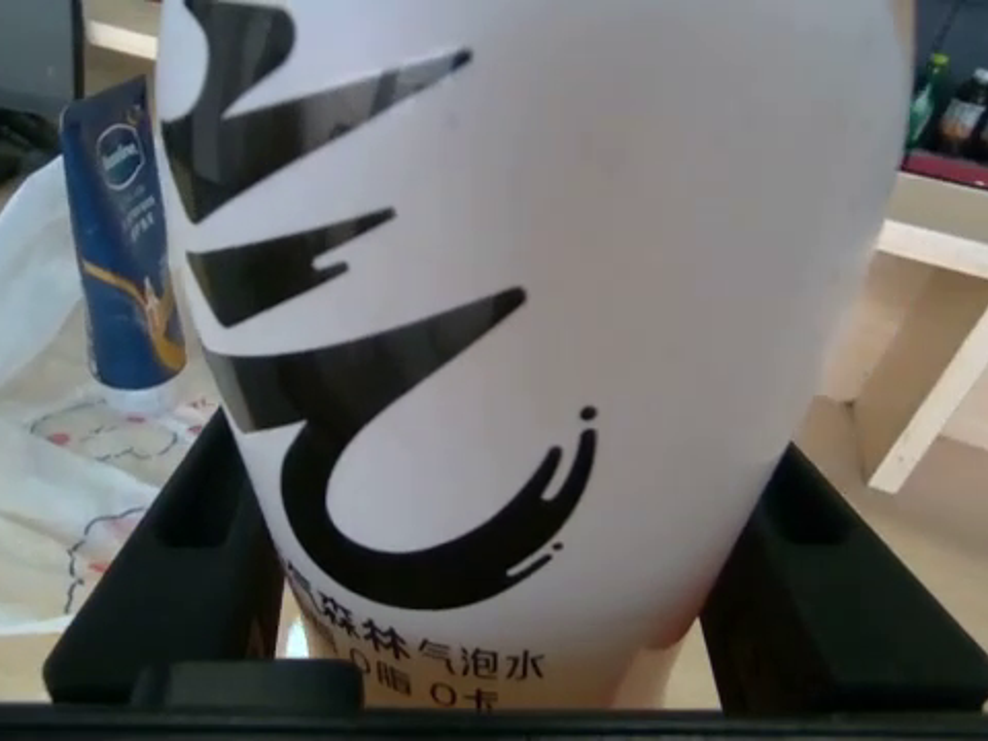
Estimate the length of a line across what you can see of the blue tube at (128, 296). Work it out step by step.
True size ≈ 18.8 cm
Opposite edges: (98, 95), (146, 412)
Apparent size = sqrt((146 - 98)^2 + (412 - 95)^2) = 321 px
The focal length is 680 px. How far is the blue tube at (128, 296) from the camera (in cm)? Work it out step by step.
Distance from the camera = focal length * true size / apparent size = 680 * 18.8 / 321 = 39.8 cm
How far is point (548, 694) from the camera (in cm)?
8.2
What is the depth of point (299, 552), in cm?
7.7
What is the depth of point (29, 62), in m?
0.574
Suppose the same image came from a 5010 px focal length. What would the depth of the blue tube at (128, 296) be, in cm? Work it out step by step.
Distance from the camera = focal length * true size / apparent size = 5010 * 18.8 / 321 = 293.4 cm
